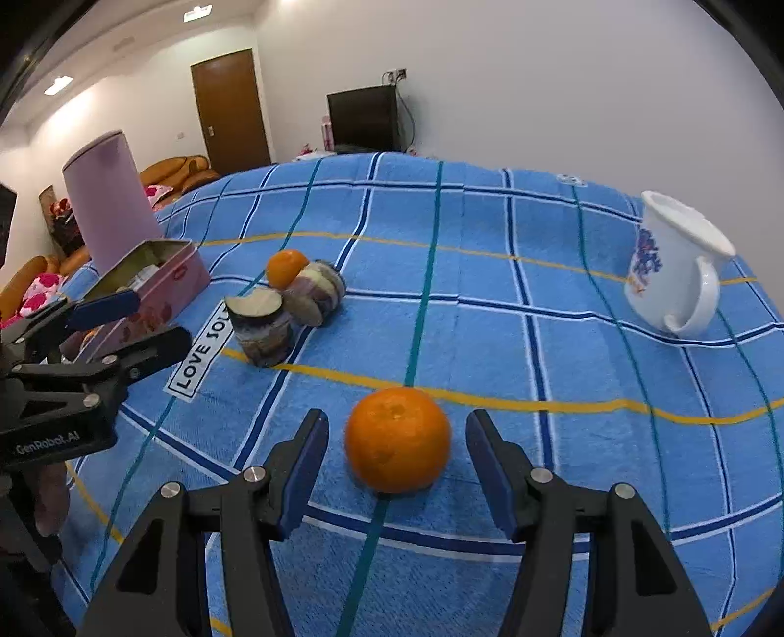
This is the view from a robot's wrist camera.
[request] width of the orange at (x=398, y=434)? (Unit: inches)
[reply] 1.7 in
